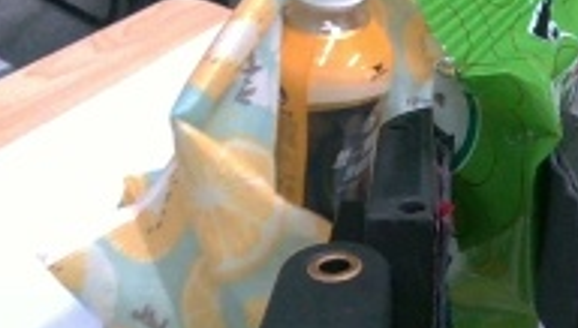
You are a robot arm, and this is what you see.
Camera distance of the bottle near (332, 70)? Answer in millimeters. Roughly is fine.
Answer: 259 mm.
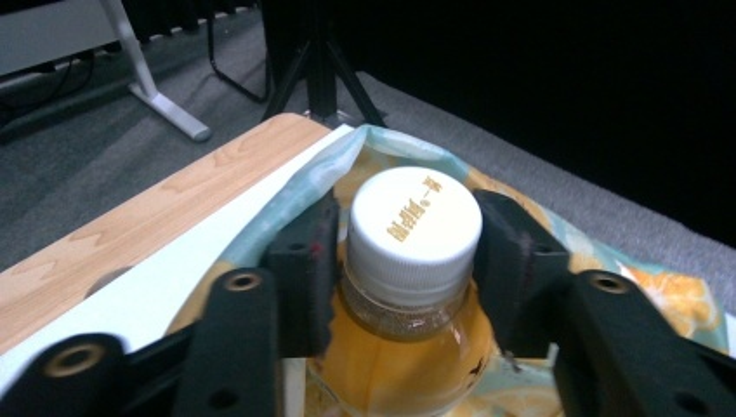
Camera distance of the bottle near (415, 228)? Answer in millimeters. Roughly is fine.
Answer: 87 mm.
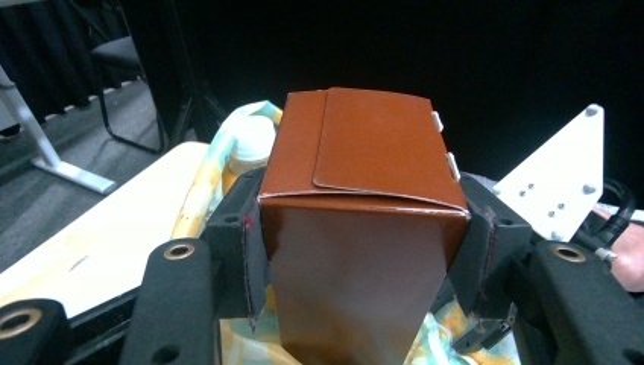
Camera distance of the carton near (365, 145)? Answer in millimeters. Roughly is fine.
Answer: 96 mm.
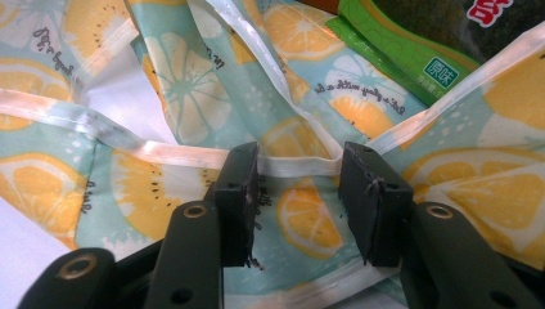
Camera distance of the pale hem strip near (296, 165)? Answer in millimeters. Roughly is fine.
Answer: 105 mm.
